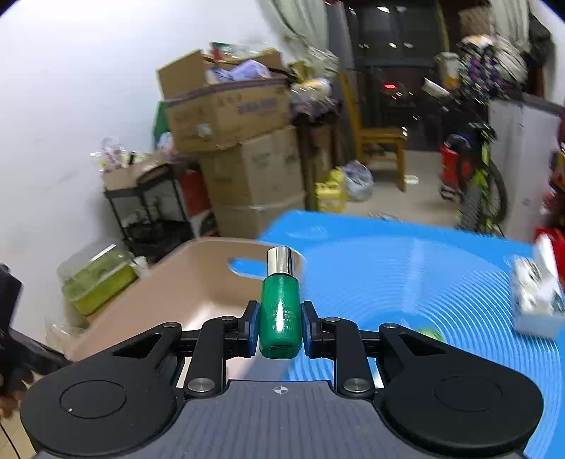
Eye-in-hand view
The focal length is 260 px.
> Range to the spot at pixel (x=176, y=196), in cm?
103.7 cm from the camera.
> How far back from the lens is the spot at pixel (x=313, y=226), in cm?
Its depth is about 62.4 cm.
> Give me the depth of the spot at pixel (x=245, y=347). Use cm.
The camera is 9.2 cm from the spot at pixel (x=245, y=347).
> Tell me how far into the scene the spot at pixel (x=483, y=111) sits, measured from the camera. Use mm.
Estimated at 865 mm.
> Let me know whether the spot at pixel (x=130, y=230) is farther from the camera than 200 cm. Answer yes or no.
no
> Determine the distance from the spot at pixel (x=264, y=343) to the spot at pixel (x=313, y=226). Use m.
roughly 0.532 m
